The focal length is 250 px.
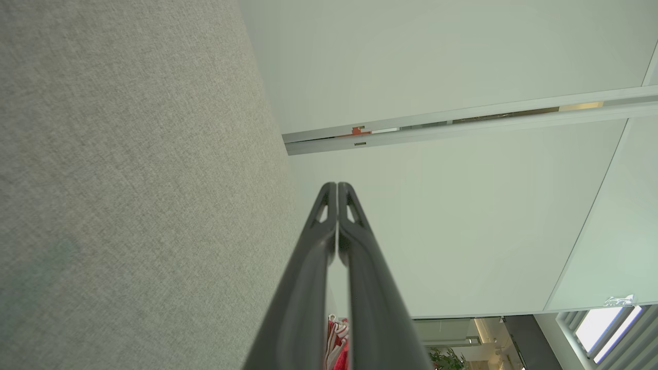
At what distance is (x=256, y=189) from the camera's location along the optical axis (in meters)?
0.31

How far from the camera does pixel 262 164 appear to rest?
13.17 inches

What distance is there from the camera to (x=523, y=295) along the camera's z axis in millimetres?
1045

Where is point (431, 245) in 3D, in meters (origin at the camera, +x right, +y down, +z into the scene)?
(0.385, 0.260, 0.945)

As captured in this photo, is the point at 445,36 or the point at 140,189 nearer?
the point at 140,189

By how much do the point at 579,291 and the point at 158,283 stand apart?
1543 millimetres

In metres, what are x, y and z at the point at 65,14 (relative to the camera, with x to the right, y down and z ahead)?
(-0.141, -0.087, 0.124)

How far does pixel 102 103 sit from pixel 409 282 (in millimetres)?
1155

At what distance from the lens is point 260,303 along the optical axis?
0.29 meters

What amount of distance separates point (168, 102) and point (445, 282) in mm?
1174

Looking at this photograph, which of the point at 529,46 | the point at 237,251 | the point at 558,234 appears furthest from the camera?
the point at 558,234

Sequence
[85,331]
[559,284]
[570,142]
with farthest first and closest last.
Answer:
[559,284], [570,142], [85,331]

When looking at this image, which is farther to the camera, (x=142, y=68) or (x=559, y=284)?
(x=559, y=284)

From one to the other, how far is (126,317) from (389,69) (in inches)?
26.30

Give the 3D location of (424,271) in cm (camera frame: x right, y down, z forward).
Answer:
(39.0, 38.5, 102.2)

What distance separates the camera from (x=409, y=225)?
0.90 metres

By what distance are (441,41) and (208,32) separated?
21.64 inches

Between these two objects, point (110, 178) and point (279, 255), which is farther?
point (279, 255)

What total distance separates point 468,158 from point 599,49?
0.39 meters

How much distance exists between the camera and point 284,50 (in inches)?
25.06

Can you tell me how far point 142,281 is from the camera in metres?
0.15

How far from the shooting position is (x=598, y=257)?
0.93m

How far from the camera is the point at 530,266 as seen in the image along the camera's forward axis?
3.159 feet
